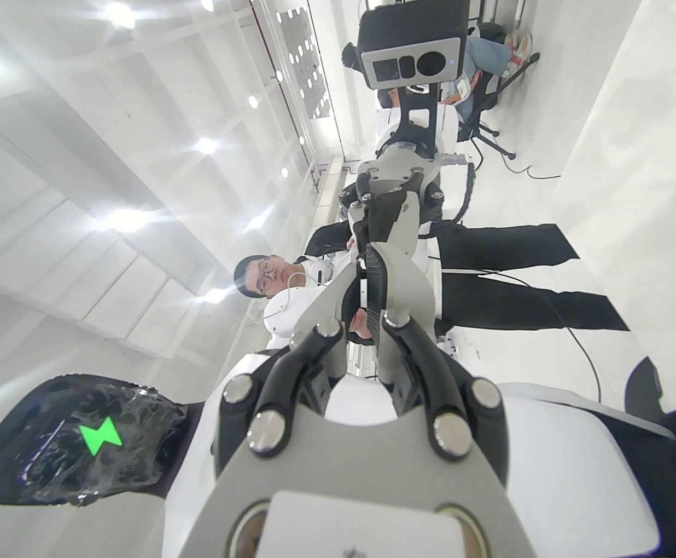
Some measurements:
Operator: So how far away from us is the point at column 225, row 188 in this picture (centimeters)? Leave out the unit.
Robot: 443.3
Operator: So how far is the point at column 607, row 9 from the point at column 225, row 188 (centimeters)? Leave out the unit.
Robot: 480.9
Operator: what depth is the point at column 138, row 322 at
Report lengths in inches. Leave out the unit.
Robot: 136.1
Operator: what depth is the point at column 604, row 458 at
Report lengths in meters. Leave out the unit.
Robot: 0.322
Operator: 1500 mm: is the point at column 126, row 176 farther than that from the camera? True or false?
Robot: True.
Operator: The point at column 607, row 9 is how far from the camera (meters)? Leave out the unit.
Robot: 0.880
